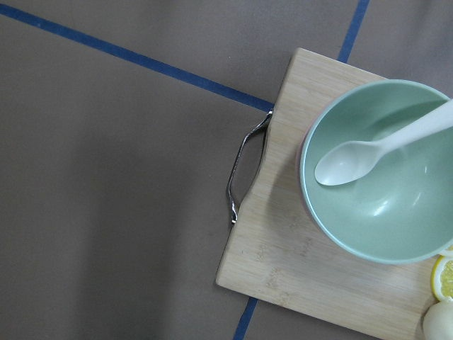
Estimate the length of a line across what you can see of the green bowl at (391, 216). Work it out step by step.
Actual span ≈ 13.1 cm
Edges: (375, 82), (375, 261)
Span in the image = 261 − 82 = 179 px
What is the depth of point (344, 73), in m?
0.306
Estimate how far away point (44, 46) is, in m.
0.312
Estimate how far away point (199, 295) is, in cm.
32.3
